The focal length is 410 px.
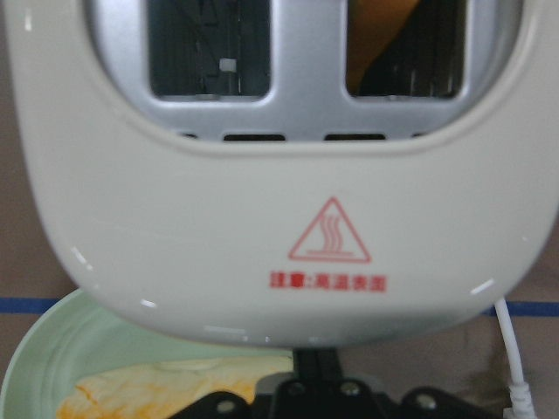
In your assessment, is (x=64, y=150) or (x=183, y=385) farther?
(x=183, y=385)

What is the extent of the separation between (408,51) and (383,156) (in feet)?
0.119

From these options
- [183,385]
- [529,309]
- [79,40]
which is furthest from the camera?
[529,309]

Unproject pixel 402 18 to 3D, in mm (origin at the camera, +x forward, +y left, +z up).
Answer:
(90, -27, 42)

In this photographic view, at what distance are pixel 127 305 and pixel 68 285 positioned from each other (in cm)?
18.5

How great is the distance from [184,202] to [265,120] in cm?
2.4

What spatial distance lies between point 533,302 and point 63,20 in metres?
0.288

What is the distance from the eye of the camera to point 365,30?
93 mm

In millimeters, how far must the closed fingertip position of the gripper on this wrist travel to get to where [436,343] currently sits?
136

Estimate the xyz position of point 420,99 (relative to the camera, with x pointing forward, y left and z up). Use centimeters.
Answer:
(8.9, -3.1, 2.4)

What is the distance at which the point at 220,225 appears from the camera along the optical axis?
0.281 ft

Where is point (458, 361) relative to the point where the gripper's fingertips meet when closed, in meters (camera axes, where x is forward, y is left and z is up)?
(0.103, -0.103, -0.041)

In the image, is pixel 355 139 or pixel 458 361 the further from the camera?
pixel 458 361

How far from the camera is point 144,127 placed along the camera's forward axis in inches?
3.28

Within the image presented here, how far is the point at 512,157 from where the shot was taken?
86 mm

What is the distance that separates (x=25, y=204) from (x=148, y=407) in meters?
0.137

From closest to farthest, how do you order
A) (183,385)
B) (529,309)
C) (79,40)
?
(79,40) < (183,385) < (529,309)

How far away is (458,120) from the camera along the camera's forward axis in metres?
0.085

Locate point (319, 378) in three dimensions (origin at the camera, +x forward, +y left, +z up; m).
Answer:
(0.122, -0.011, -0.051)

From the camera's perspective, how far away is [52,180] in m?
0.085

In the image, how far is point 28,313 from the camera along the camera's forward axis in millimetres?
248

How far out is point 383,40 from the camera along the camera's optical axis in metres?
0.098

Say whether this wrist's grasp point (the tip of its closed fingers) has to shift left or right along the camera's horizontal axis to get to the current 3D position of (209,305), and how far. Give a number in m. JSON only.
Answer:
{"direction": "left", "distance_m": 0.028}

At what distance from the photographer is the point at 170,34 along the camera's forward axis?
105 mm

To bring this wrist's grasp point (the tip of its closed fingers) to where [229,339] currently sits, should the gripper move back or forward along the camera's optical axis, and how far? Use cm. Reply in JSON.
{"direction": "back", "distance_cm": 6.7}

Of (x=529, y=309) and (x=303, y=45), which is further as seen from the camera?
(x=529, y=309)

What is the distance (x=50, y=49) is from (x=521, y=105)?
0.097 m
